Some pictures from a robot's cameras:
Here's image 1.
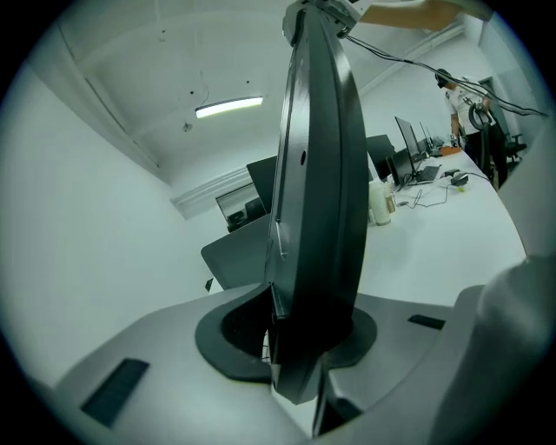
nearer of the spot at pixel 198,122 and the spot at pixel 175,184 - the spot at pixel 198,122
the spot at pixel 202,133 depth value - 8.2 feet
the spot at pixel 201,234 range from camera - 9.3 feet
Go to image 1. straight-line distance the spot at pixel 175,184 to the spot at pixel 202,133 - 4.5 feet
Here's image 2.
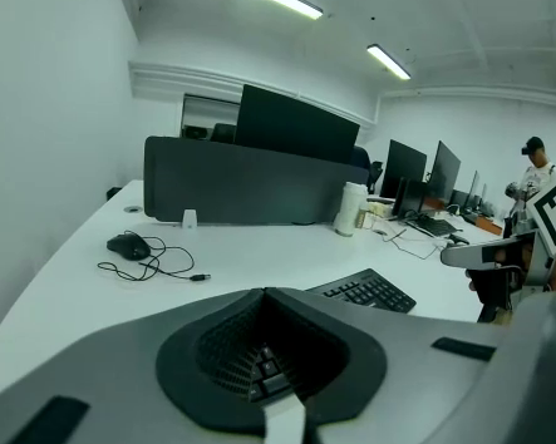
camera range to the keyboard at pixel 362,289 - 1.3 feet
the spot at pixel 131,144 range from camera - 7.8 feet
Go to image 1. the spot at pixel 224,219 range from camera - 10.1 feet
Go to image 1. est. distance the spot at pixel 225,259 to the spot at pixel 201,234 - 9.9 feet
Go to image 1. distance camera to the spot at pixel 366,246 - 1.4 feet
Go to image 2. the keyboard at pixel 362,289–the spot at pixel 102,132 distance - 8.5 feet
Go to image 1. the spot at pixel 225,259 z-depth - 1.2 feet
